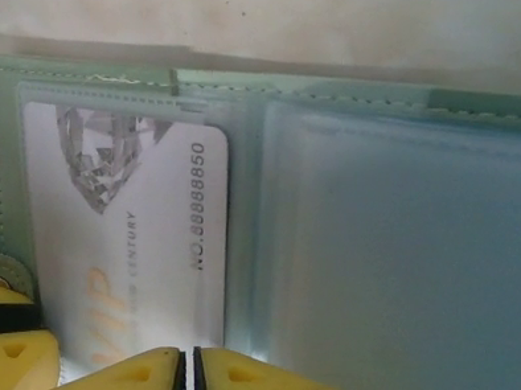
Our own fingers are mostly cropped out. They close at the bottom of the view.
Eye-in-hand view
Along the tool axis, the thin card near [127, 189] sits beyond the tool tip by 1.0 inches.
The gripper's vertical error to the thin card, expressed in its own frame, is 0.9 inches up.
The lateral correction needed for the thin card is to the left.
